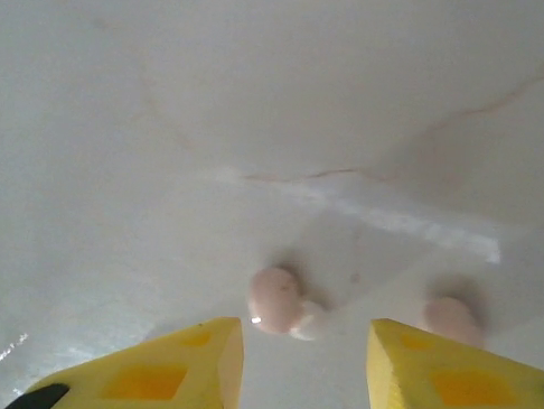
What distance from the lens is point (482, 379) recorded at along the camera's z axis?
0.068m

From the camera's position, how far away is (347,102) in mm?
111

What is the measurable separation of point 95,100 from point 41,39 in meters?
0.025

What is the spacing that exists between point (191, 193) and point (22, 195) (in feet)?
0.266

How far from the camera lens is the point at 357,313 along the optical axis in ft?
0.457

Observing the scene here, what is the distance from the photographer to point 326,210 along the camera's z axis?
5.01 inches

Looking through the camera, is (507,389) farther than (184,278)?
No

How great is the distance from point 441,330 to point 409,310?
0.013 meters

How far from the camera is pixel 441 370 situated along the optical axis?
0.069 metres

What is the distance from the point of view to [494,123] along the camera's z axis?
0.099m

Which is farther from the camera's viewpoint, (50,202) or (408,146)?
(50,202)

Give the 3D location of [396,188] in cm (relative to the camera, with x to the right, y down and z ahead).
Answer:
(3.3, -0.4, 11.6)

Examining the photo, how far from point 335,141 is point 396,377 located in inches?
2.57

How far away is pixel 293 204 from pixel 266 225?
0.013 meters

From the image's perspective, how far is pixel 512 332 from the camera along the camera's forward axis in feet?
0.396

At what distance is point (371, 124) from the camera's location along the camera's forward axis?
111mm

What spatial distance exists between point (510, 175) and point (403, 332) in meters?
0.050

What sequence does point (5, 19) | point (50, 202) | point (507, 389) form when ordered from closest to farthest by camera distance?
point (507, 389)
point (5, 19)
point (50, 202)

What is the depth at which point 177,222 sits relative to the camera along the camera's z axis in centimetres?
15.3

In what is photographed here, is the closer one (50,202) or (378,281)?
(378,281)

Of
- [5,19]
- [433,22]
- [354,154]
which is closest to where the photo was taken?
[433,22]

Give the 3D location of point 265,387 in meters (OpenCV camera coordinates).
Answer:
(-0.002, 0.070, 0.173)

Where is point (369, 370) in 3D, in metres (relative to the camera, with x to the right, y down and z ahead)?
(0.021, 0.035, 0.093)
